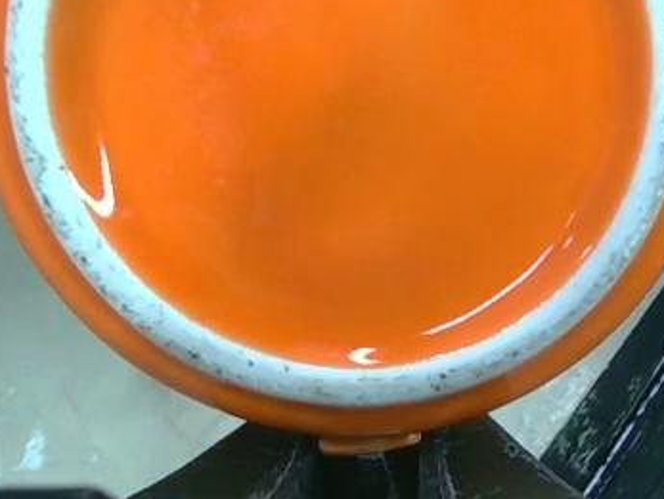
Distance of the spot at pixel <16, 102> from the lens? Around 8.1 cm.
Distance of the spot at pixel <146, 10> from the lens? Around 8.2 cm.
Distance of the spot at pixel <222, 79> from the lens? Around 8.3 cm.
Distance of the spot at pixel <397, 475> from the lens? Around 8.1 cm.
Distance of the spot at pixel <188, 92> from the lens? Around 8.4 cm.
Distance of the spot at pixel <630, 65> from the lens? Around 7.6 cm.
